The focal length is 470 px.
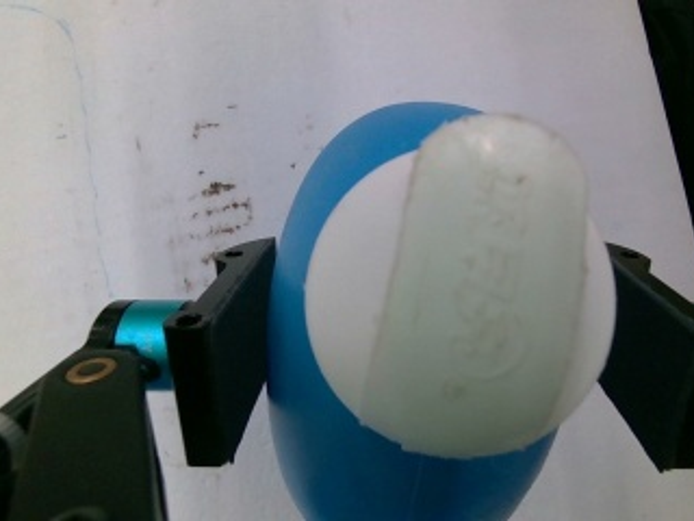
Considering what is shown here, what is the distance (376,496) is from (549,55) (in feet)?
0.805

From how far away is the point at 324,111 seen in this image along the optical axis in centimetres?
24.8

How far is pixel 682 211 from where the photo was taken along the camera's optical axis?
23.1 cm

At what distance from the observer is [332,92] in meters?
0.249

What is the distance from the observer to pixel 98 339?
0.084 metres

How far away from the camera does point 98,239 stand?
0.247 m

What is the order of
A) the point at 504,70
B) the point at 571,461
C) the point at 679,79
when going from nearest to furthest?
1. the point at 571,461
2. the point at 504,70
3. the point at 679,79

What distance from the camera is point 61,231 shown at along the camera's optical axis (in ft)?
0.815

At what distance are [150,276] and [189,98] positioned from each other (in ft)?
0.310

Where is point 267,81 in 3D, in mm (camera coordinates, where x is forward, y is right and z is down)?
(251, -41, -94)

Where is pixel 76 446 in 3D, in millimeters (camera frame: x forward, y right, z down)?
(59, -32, 22)

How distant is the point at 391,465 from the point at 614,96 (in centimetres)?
24.4

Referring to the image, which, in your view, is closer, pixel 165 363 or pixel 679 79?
pixel 165 363

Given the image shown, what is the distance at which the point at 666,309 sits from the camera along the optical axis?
0.258 ft

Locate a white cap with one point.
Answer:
[473,283]

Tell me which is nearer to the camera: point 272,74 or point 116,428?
point 116,428

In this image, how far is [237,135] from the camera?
0.249m

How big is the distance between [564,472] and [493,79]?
20.4 cm
